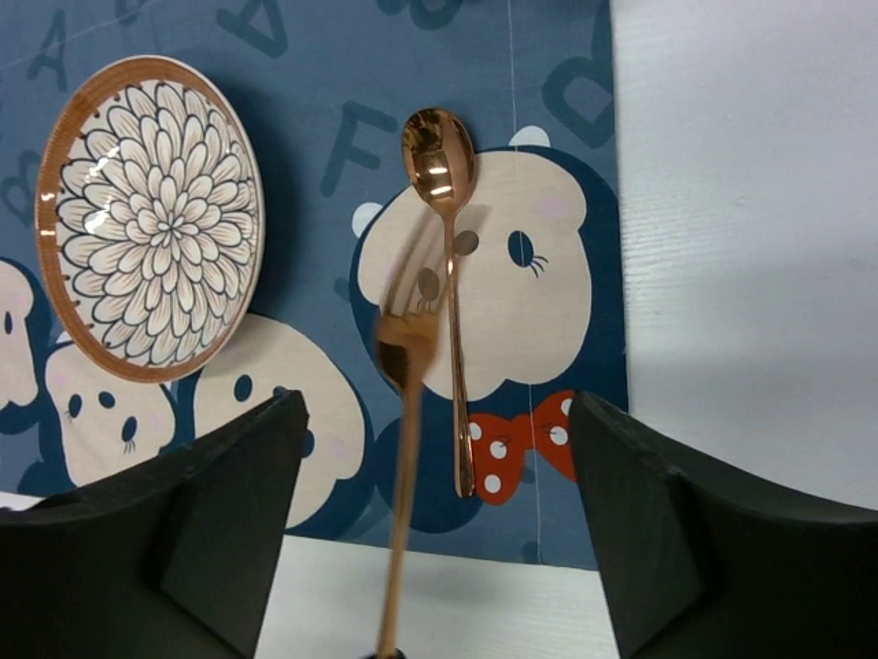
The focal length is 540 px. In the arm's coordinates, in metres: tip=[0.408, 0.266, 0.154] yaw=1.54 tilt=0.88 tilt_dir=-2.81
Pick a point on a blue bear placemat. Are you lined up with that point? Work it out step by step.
Blue bear placemat: at (321, 78)
Going straight down, the gripper lands at: (547, 355)
Error right in the image ≈ -0.132 m
Error up in the image ≈ 0.161 m
Image right, in the arm's axes = (cos(yaw), sin(yaw)) = (cos(1.54), sin(1.54)) = (0.031, 1.000)
Image up, in the arm's axes = (-sin(yaw), cos(yaw)) = (-1.000, 0.031)
Move = error right × image right + error up × image up = -0.132 × (0.031, 1.000) + 0.161 × (-1.000, 0.031) = (-0.165, -0.127) m
New position = tip + move = (0.408, 0.266) + (-0.165, -0.127) = (0.243, 0.139) m
Distance to move = √((-0.165)² + (-0.127)²) = 0.208 m
Lined up (within 0.02 m)? 0.208 ≥ 0.02, so no
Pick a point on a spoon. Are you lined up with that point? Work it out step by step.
Spoon: at (436, 144)
Going straight down, the gripper lands at: (547, 355)
Error right in the image ≈ -0.049 m
Error up in the image ≈ 0.107 m
Image right, in the arm's axes = (cos(yaw), sin(yaw)) = (cos(1.54), sin(1.54)) = (0.031, 1.000)
Image up, in the arm's axes = (-sin(yaw), cos(yaw)) = (-1.000, 0.031)
Move = error right × image right + error up × image up = -0.049 × (0.031, 1.000) + 0.107 × (-1.000, 0.031) = (-0.109, -0.046) m
New position = tip + move = (0.408, 0.266) + (-0.109, -0.046) = (0.299, 0.220) m
Distance to move = √((-0.109)² + (-0.046)²) = 0.118 m
Lined up (within 0.02 m)? 0.118 ≥ 0.02, so no
